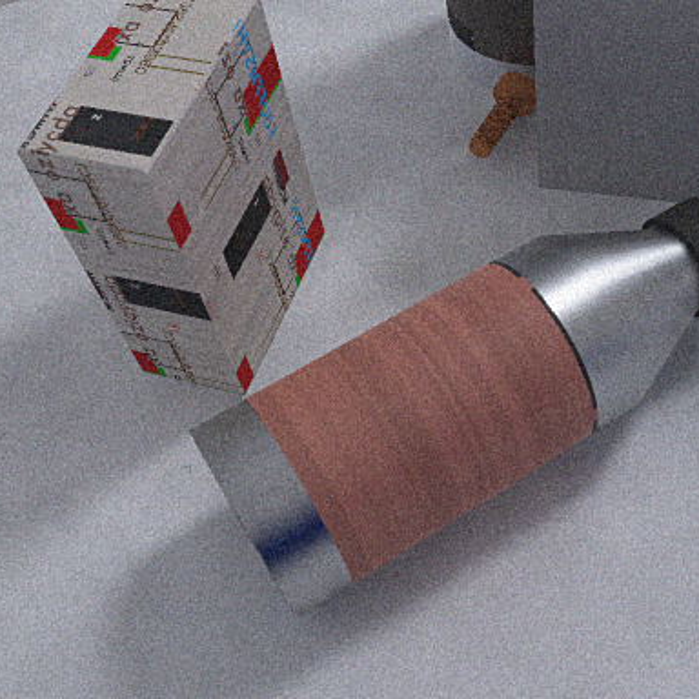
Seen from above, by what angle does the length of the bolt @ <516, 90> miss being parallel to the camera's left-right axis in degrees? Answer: 59 deg.
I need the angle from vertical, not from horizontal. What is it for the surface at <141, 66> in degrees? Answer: 90 deg.
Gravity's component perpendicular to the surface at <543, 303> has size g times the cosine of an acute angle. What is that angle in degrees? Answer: 10 deg.
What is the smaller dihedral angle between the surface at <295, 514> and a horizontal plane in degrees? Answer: 40 deg.
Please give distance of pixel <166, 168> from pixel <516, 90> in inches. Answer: 5.9 inches.
